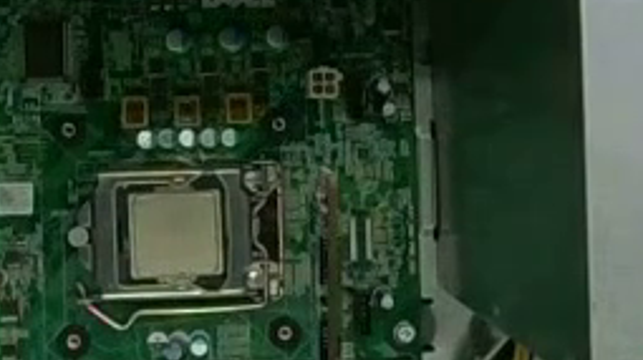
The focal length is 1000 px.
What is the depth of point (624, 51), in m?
0.22
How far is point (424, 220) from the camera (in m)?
0.37
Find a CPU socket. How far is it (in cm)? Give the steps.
Position in the image: (182, 235)
Opposite edges: (91, 241), (280, 232)
Apparent size = √((280 - 91)² + (241 - 232)²) = 189 px
True size ≈ 6.7 cm
Depth = focal length × true size / apparent size = 1000 × 6.7 / 189 = 35.4 cm
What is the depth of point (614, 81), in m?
0.22
